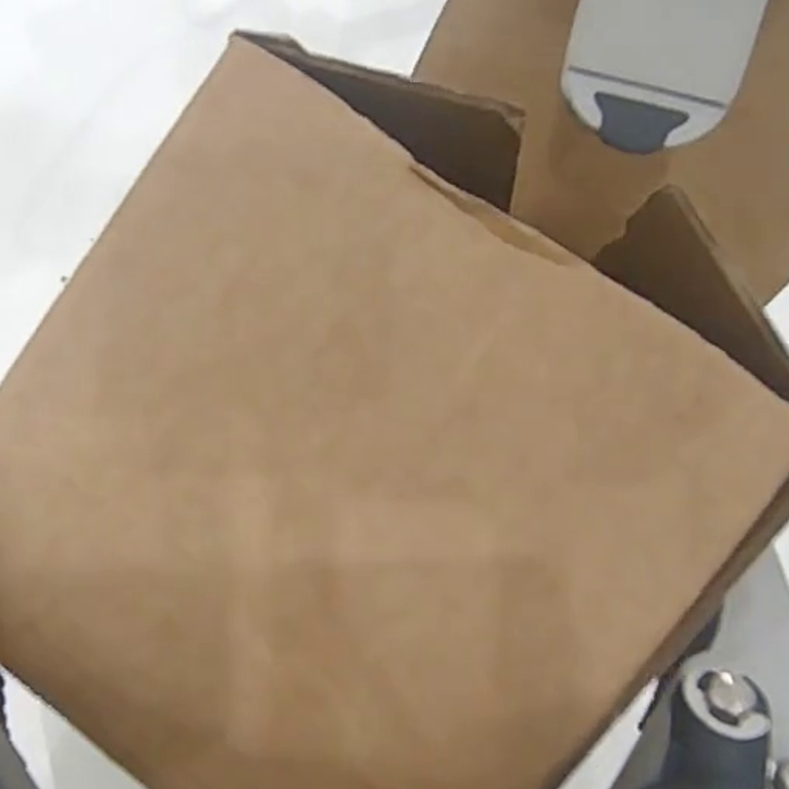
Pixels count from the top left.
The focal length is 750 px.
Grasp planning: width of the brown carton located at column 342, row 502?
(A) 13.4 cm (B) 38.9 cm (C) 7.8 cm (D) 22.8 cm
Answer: (C)
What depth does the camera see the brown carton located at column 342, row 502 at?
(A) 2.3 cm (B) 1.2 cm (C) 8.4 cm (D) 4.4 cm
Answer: (C)
